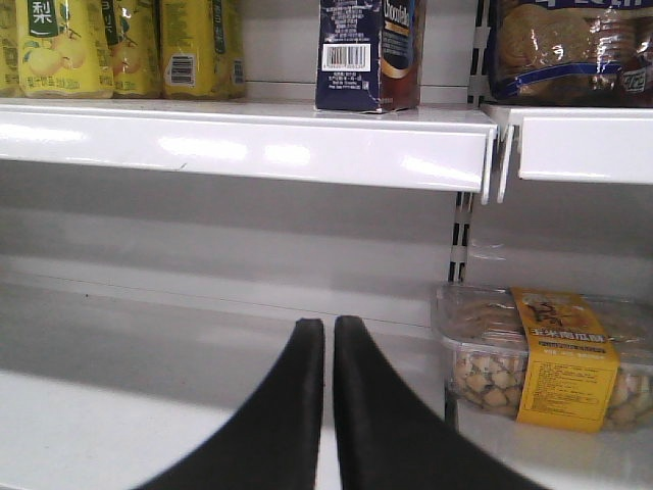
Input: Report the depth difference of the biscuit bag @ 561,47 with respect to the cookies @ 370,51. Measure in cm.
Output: 13.3 cm
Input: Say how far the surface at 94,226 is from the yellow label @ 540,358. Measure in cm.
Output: 60.7 cm
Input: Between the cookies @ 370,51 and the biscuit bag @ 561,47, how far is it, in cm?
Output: 22.3 cm
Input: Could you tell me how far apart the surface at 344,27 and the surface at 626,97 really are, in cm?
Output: 23.0 cm
